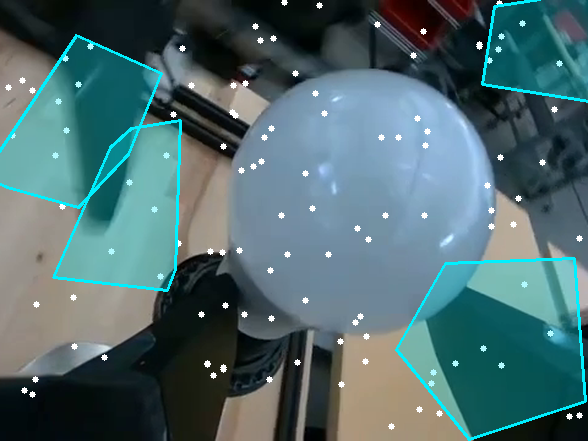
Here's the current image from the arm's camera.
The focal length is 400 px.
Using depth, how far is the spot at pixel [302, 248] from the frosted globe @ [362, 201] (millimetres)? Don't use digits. Fifteen millimetres.
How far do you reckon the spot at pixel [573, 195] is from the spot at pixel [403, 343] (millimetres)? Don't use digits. Five thousand one hundred thirty-two millimetres.
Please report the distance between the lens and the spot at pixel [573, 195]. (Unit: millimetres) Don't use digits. Four thousand seven hundred five millimetres.
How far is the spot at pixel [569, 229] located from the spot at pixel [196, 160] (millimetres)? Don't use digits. Four thousand five hundred eighty millimetres.
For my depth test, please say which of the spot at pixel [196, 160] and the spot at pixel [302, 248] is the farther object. The spot at pixel [196, 160].
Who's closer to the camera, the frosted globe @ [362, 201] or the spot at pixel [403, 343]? The frosted globe @ [362, 201].
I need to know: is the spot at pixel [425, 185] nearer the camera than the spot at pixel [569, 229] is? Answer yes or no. Yes.
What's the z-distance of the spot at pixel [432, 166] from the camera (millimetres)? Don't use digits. Seventy-eight millimetres.
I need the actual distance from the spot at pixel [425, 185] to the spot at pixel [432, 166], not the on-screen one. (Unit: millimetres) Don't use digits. Four millimetres.
